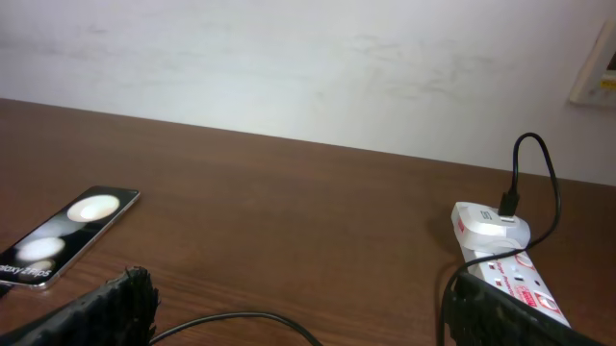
the phone seen at (39,258) separation from fingertips - 35 centimetres
